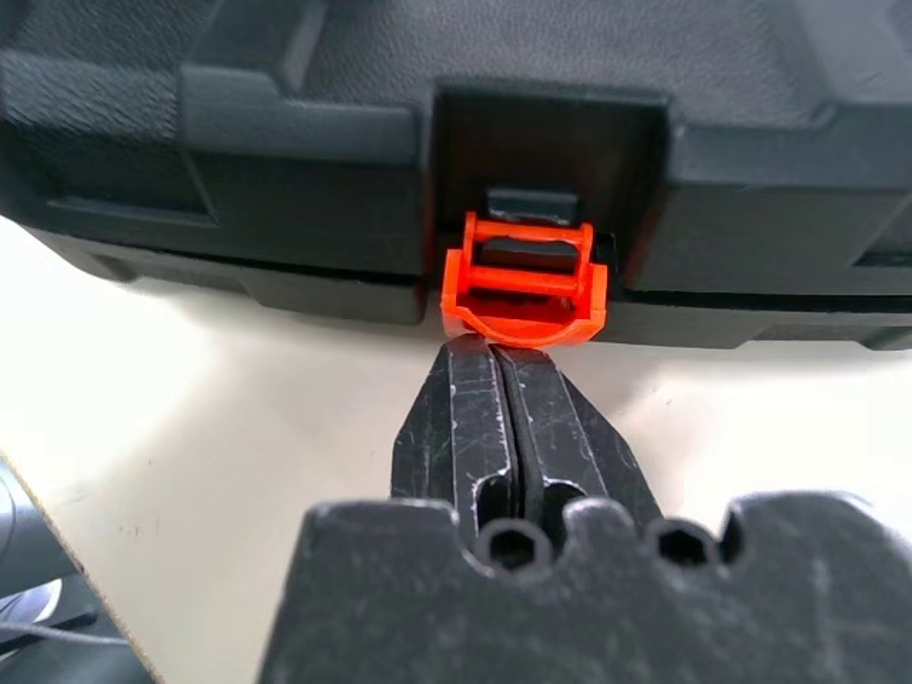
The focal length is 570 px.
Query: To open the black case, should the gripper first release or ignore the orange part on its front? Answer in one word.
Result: Release
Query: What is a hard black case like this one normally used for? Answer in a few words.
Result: Storing and carrying tools
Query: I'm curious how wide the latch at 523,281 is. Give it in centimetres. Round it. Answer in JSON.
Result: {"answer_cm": 3}
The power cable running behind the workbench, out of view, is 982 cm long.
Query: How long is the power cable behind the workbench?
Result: The power cable is 982 cm long.
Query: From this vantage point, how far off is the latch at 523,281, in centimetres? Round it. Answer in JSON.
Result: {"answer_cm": 10}
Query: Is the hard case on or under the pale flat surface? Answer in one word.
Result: On
